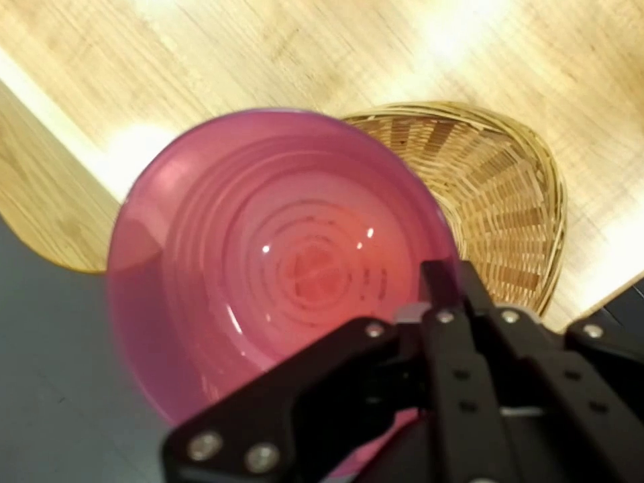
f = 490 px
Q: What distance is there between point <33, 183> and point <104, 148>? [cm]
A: 52.6 cm
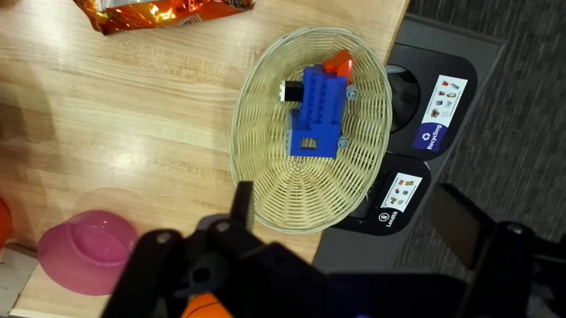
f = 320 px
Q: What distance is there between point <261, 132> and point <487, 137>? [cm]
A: 149.4 cm
